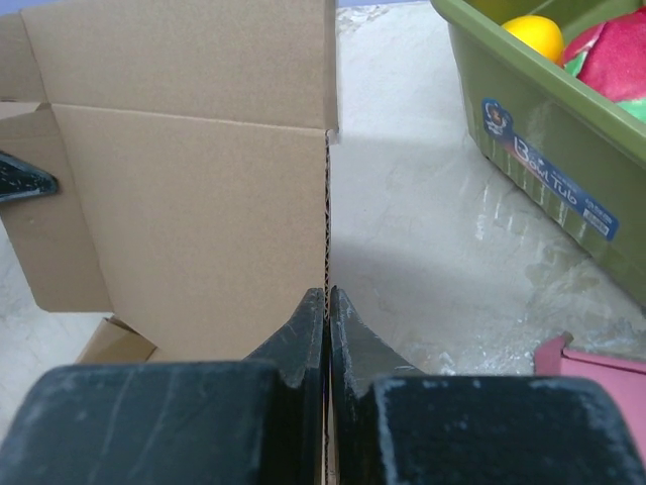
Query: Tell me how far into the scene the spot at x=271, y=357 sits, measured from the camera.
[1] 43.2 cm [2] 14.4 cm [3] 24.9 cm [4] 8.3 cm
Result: 4
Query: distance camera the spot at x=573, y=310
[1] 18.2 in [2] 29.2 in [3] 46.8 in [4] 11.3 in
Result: 4
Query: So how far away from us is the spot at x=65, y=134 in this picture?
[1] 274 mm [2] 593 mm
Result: 1
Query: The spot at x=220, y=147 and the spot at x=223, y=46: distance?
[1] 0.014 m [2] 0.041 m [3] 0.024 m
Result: 2
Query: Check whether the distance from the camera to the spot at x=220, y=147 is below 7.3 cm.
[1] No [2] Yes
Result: 1
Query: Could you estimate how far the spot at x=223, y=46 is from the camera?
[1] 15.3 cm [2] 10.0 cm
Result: 1
